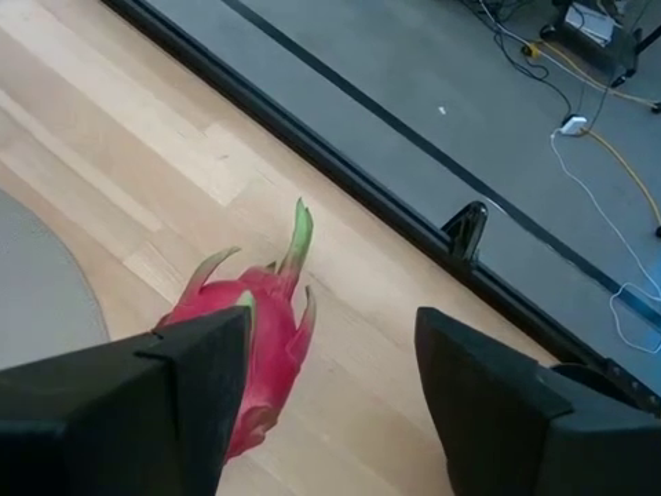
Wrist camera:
Q: Which is farther away in this picture, pixel [456, 200] or the table @ [358, 331]?
A: pixel [456, 200]
Q: Quick one: depth of pixel [164, 247] in cm? Just the number.
A: 32.8
Q: From this vantage point, how far off is pixel [174, 159] in cm? Just the number.
A: 37.2
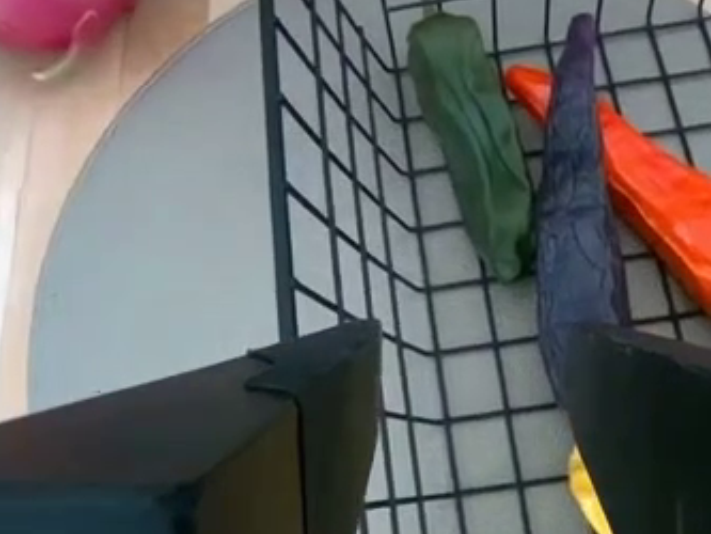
Q: Which is farther away in this picture, the long green vegetable @ [470, 135] or pixel [176, 236]?
A: pixel [176, 236]
Q: Quick one: depth of pixel [566, 197] in cm? Just the number.
A: 27.1
Q: From this vantage point, how far off is the purple eggplant @ [575, 212] in cm? Just the number.
A: 26.7
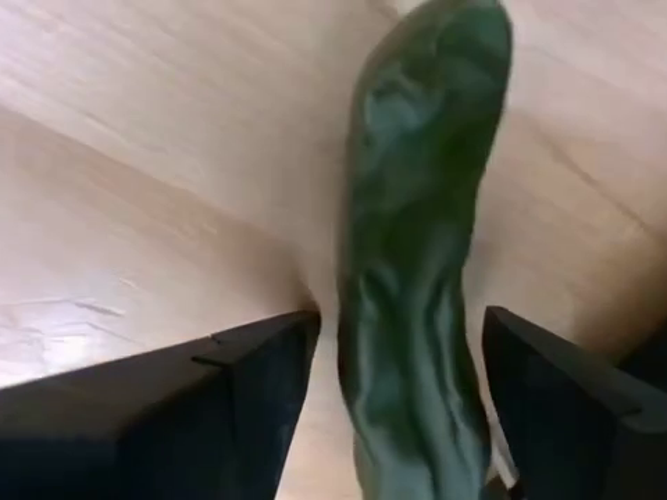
Q: Quick one: depth of the light wooden tabletop @ [91, 209] in cm? Just the number.
A: 8.8
Q: From this vantage point, how far off is pixel [185, 188] in cm? Just the number.
A: 8.9
